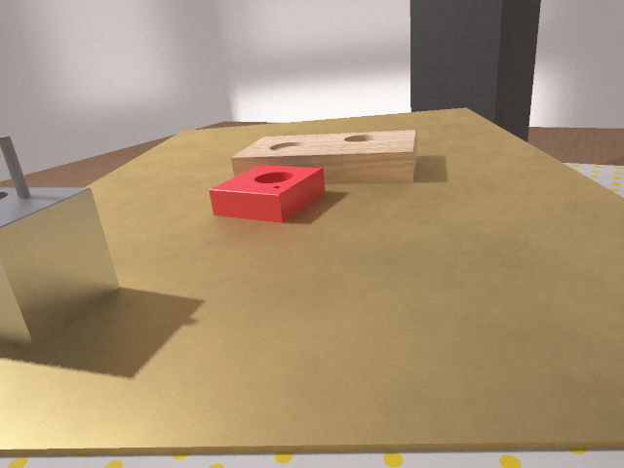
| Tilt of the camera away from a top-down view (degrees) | 67 |
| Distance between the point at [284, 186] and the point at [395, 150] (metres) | 0.102 |
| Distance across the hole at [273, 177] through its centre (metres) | 0.029 |
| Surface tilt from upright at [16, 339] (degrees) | 0 |
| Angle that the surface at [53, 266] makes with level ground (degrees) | 90 |
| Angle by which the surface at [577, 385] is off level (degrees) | 0 |
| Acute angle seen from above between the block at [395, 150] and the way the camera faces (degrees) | 74 |
